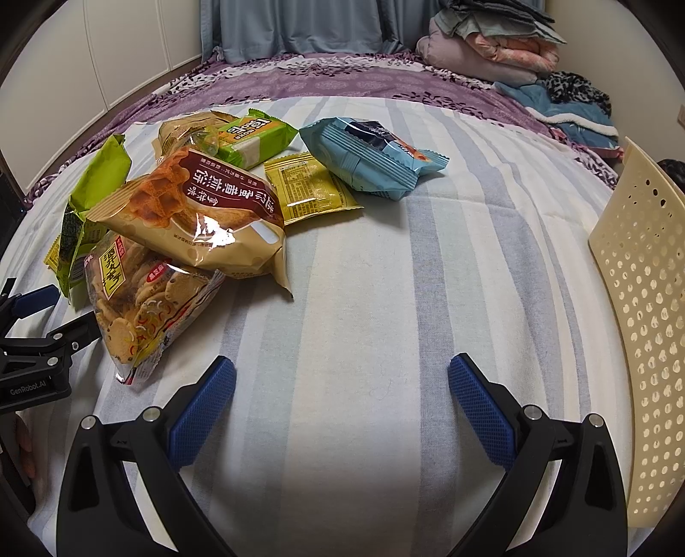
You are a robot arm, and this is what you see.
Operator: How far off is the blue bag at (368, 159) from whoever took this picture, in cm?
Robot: 13.8cm.
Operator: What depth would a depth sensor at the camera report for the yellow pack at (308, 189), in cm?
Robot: 16.2cm.
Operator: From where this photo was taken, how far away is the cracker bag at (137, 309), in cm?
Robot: 9.1cm.
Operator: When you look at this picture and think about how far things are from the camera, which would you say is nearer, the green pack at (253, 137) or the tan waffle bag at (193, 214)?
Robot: The tan waffle bag.
